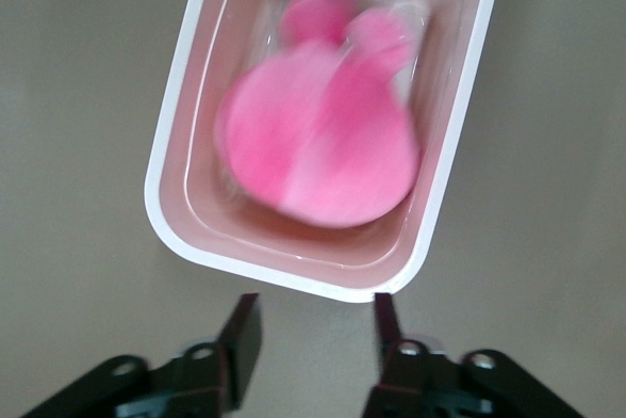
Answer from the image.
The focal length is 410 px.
Input: Measure the sideways offset of the tub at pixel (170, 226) from the jaws. Round it. Reply in plain English.
Output: Roughly 5 inches to the left.
Input: Would the gripper still be short of the toy after advancing 5 inches in the direction it points?
Output: Yes
Input: As viewed from the wrist camera, by how much is the toy above or below the gripper's line? Round it. Reply in plain English.
Output: Should be 2 inches up.
Input: Looking down the gripper's axis, how far ahead of the tips is the tub? Round it. Reply in plain English.
Output: The tub: 6 inches.
